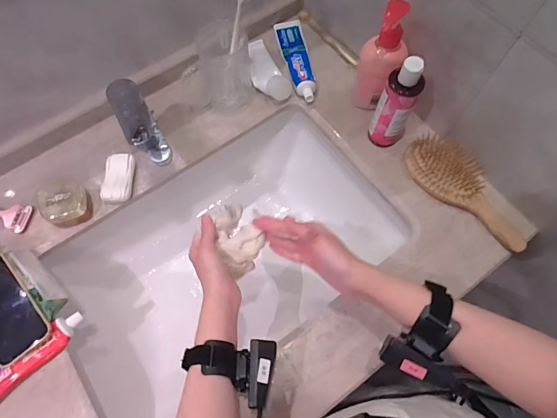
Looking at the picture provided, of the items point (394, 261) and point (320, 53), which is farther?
point (320, 53)

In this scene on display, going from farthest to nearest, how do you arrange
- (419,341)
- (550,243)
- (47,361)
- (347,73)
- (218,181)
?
(218,181), (347,73), (550,243), (47,361), (419,341)

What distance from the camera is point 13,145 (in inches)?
23.90

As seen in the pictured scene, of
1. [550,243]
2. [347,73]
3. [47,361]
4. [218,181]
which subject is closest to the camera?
[47,361]

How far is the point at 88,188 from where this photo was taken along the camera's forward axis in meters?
0.600

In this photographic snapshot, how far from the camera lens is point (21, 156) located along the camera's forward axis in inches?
24.59

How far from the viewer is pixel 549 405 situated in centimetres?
31.2

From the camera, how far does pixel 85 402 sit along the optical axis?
478 mm

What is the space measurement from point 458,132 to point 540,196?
145mm

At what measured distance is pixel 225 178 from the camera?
0.774 metres

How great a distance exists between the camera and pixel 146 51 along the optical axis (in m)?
0.621

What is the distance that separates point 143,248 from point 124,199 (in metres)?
0.151

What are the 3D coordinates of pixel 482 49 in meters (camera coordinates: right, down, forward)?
(0.262, -0.205, 0.484)

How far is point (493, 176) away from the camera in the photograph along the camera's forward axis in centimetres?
57.6

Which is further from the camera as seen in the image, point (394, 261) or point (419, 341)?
point (394, 261)

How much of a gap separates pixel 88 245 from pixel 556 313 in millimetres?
798

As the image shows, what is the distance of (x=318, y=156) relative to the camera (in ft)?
2.381

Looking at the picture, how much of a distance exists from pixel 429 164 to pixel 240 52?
0.345m

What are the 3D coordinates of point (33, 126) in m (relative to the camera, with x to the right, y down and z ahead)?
(-0.401, -0.136, 0.599)

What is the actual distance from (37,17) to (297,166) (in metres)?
0.475

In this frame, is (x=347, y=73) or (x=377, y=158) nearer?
(x=377, y=158)

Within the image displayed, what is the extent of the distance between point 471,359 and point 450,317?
0.041 metres

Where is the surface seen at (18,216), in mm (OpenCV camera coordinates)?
(-405, 12, 569)
